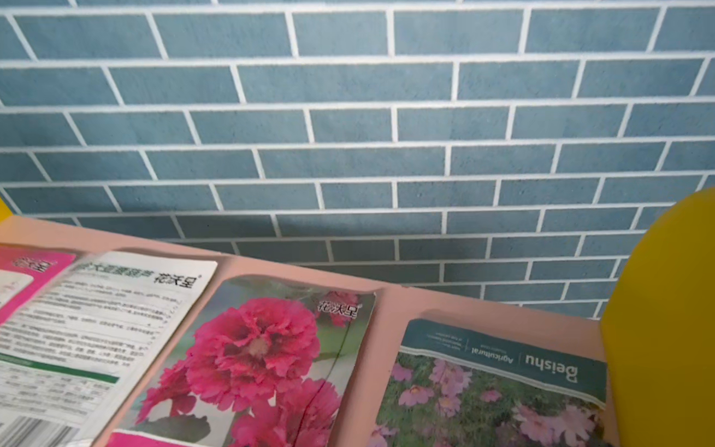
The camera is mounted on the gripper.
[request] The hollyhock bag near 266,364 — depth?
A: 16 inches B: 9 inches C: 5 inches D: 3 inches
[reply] B: 9 inches
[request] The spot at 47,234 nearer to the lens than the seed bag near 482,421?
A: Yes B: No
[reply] B: No
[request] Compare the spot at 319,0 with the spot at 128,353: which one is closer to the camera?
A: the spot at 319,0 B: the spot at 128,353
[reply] B: the spot at 128,353
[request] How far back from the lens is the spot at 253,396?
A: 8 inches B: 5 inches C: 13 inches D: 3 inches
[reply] A: 8 inches
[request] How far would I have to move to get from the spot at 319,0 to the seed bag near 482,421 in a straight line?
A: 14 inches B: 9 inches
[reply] A: 14 inches
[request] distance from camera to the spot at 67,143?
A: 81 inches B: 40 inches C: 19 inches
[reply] C: 19 inches
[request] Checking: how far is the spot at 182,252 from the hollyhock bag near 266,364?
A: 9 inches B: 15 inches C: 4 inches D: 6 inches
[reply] D: 6 inches
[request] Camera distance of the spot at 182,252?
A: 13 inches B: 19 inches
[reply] A: 13 inches
